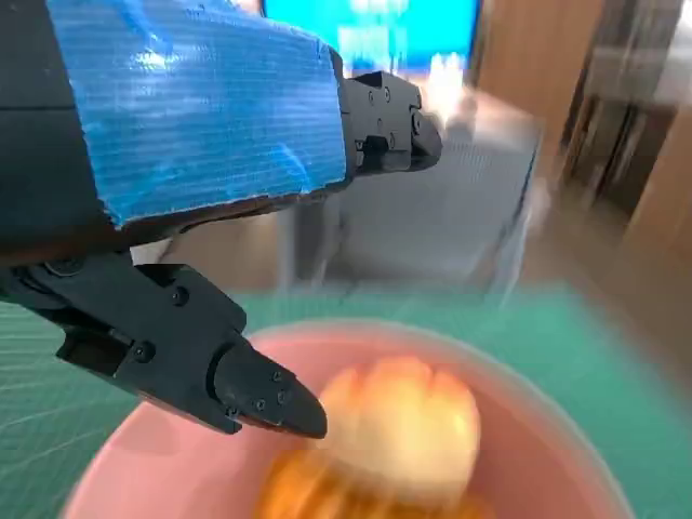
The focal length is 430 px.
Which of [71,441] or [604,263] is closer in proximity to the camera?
[71,441]

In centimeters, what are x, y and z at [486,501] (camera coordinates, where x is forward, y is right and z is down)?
(20.2, 6.8, 11.5)

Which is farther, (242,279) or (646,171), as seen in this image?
(646,171)

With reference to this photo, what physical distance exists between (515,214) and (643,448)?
2.369 feet

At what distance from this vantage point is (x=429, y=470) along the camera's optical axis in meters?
0.178

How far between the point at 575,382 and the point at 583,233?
221.1 cm

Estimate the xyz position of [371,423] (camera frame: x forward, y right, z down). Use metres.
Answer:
(0.190, 0.012, 0.072)

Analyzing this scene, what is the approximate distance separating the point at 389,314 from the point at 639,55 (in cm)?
284.5

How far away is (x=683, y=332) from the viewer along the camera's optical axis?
4.988 feet

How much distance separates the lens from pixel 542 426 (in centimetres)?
19.5

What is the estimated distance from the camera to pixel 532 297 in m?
0.451

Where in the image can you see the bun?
(402, 427)

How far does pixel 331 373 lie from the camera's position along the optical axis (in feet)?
0.782

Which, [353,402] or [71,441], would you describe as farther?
[71,441]

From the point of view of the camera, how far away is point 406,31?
1062 millimetres

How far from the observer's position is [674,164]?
203.7 cm

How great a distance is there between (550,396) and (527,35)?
341.1 cm

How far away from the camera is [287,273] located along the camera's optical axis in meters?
1.454
